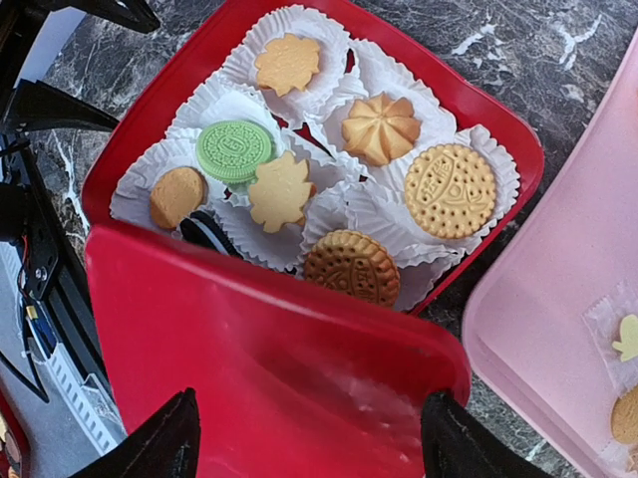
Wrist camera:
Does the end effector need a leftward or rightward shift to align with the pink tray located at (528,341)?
right
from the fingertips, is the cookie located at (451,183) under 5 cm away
no
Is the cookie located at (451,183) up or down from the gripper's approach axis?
up
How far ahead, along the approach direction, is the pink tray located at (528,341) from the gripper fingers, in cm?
4.9 cm
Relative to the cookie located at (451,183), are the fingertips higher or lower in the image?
lower
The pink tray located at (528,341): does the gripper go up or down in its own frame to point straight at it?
down
